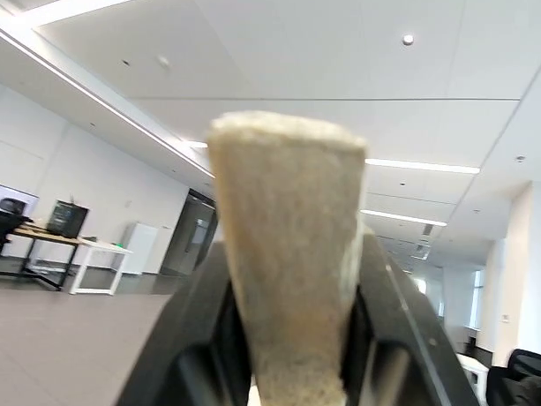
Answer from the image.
Depth to the surface at [240, 366], please. Answer in millimeters. A rough figure will do.
approximately 59 mm
What is the distance between the camera and the surface at [450, 347]? Answer in millimeters. A rough figure will do.
approximately 48 mm
Would you say the surface at [317, 357] sits under 25 mm away from the camera?
no
Does the surface at [308, 170] fall at a range of less than 25 mm from the camera?
no
Please estimate how far the surface at [308, 170] lies from the surface at [319, 381]. Answer in millimeters. A rough figure will do.
approximately 52 mm
The surface at [273, 357] is how far from the camera? Answer in millimeters. A rough figure will do.
approximately 62 mm
Estimate the distance between the camera and the surface at [319, 381]. Answer in millimeters. A rough figure will do.
approximately 64 mm
